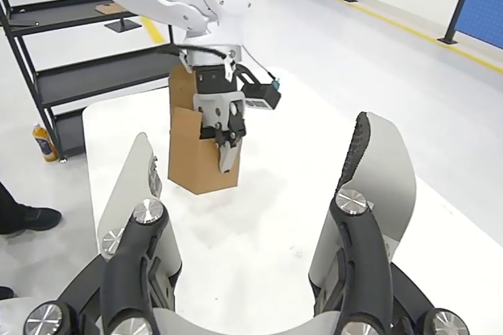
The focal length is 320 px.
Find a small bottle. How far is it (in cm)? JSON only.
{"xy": [45, 140], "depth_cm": 150.3}
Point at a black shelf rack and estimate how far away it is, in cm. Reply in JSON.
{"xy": [93, 82], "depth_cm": 148.5}
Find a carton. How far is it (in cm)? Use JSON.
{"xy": [189, 164], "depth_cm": 49.8}
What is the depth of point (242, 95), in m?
0.456
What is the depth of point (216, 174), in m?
0.517
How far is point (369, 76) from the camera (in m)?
2.271
